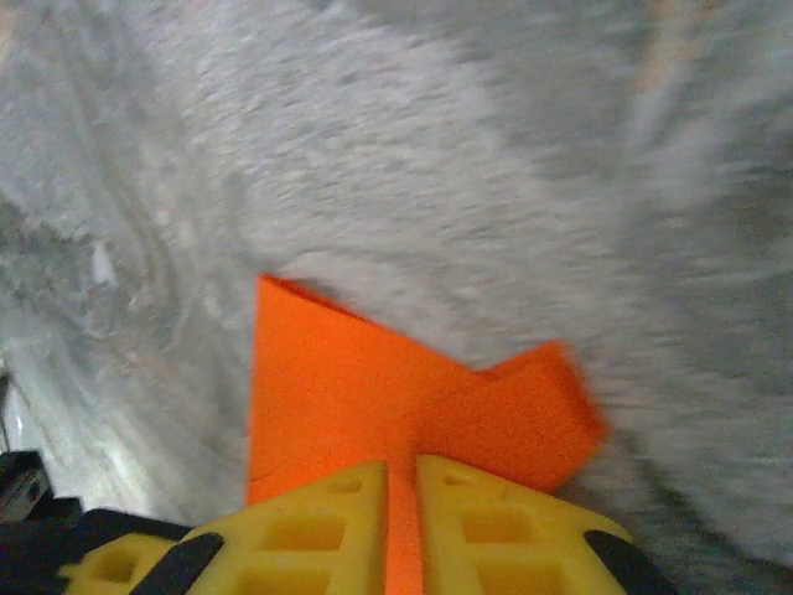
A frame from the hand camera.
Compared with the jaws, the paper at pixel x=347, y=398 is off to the left.
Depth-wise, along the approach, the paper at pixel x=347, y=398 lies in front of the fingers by sixteen millimetres.
